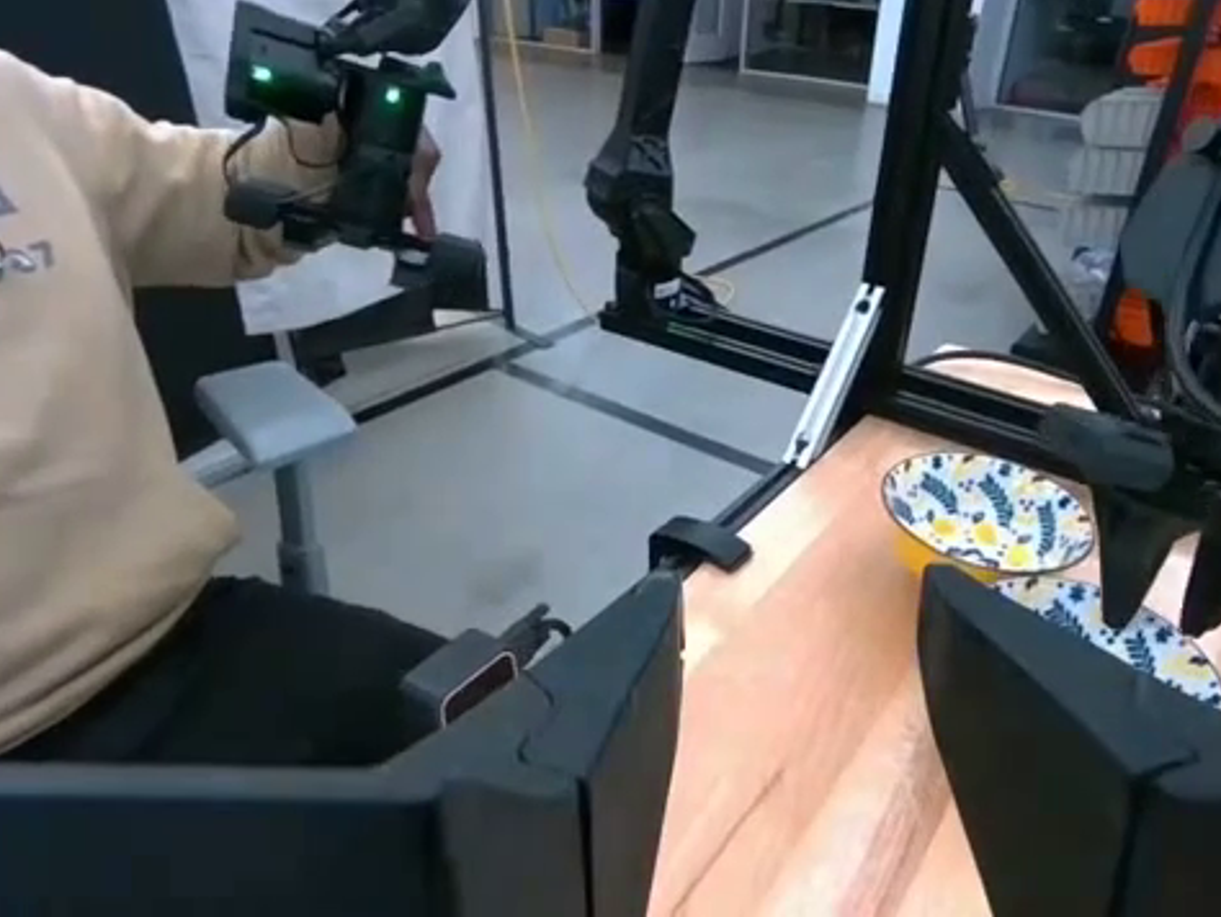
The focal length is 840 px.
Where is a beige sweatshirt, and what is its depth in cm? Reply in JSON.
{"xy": [57, 534], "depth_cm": 55.0}
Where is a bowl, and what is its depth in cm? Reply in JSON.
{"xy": [985, 516], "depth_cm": 53.8}
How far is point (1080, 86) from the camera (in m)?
4.976
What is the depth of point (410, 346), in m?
2.907
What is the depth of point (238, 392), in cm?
83.3
